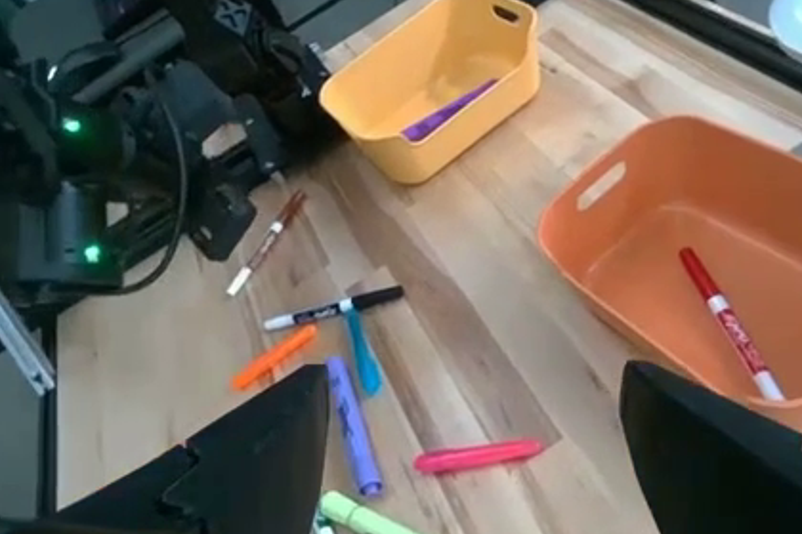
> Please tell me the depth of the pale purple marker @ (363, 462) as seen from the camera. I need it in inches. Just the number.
17.2
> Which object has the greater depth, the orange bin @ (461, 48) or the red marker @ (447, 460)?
orange bin
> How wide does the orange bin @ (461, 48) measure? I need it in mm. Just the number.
209
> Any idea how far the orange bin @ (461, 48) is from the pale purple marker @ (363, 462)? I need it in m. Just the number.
0.458
